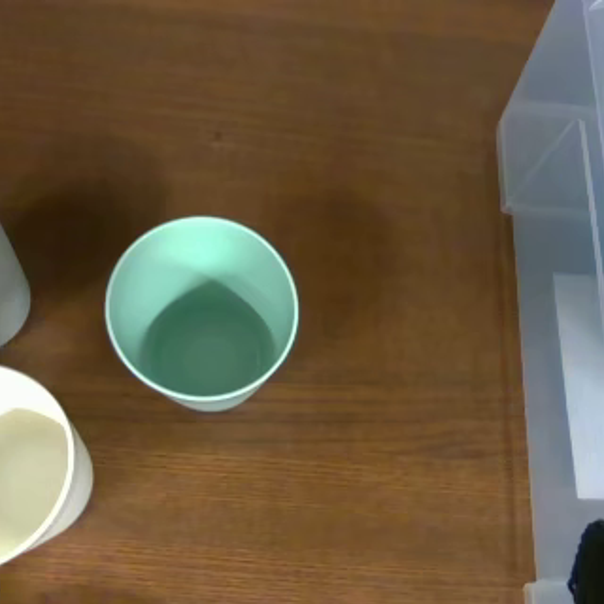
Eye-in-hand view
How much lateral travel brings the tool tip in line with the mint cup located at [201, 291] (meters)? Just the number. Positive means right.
-0.044
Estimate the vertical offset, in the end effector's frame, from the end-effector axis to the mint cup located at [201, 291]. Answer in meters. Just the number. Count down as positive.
0.043
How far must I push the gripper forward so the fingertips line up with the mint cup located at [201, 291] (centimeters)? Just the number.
22.3
